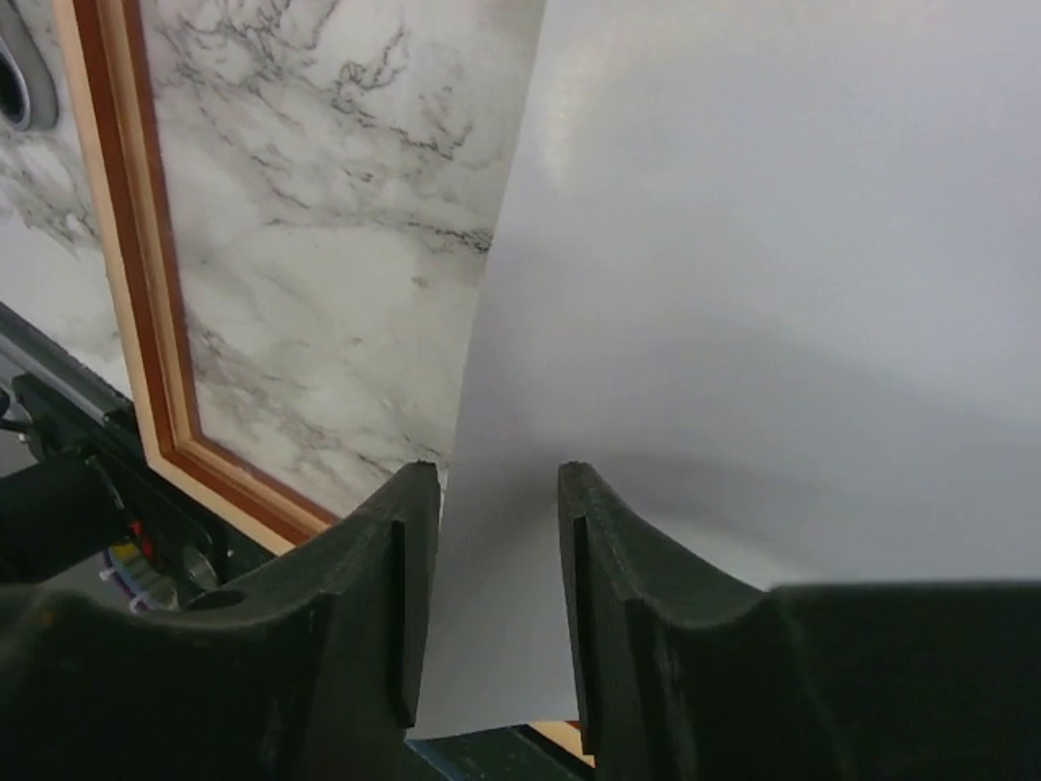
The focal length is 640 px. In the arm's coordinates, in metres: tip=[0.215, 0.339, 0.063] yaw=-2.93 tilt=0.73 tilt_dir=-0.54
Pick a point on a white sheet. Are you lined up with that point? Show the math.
White sheet: at (760, 305)
Spot straight below the gripper: (571, 424)
Offset right in the image ≈ 0.045 m
Offset up in the image ≈ 0.038 m
Image right, in the arm's axes = (cos(yaw), sin(yaw)) = (cos(-2.93), sin(-2.93)) = (-0.978, -0.210)
Image up, in the arm's axes = (-sin(yaw), cos(yaw)) = (0.210, -0.978)
Move = offset right × image right + offset up × image up = 0.045 × (-0.978, -0.210) + 0.038 × (0.210, -0.978) = (-0.036, -0.047) m
Target = tip + move = (0.215, 0.339) + (-0.036, -0.047) = (0.179, 0.292) m
Length of the move = √((-0.036)² + (-0.047)²) = 0.059 m
Lined up (within 0.02 m)? 0.059 ≥ 0.02, so no
